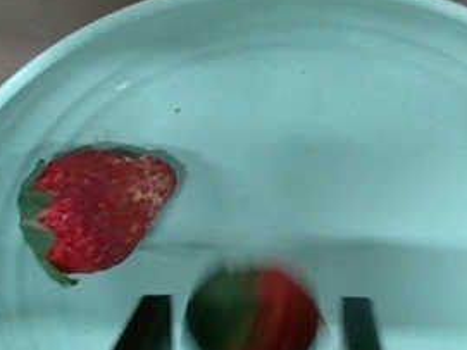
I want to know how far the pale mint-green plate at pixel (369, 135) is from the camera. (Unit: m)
Around 0.173 meters.
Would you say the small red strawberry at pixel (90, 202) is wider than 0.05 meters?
No.
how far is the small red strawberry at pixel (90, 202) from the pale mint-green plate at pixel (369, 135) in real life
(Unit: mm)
roughly 70 millimeters
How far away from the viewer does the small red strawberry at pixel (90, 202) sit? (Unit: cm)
15.2 centimeters or so.
